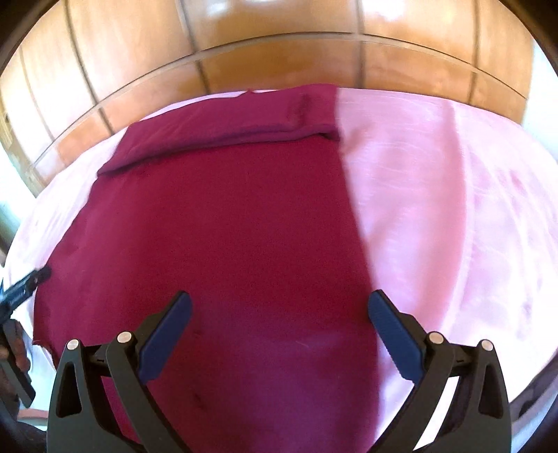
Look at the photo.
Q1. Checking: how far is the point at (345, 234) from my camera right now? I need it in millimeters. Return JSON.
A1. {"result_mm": 162}

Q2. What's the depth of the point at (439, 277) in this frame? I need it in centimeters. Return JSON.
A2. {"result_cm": 13.2}

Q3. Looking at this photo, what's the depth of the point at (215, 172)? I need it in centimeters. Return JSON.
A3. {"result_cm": 22.5}

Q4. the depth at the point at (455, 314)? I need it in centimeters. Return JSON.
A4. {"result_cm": 11.3}

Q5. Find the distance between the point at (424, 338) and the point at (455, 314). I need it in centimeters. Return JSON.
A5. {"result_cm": 9.3}

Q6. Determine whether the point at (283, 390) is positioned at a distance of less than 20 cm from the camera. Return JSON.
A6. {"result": true}

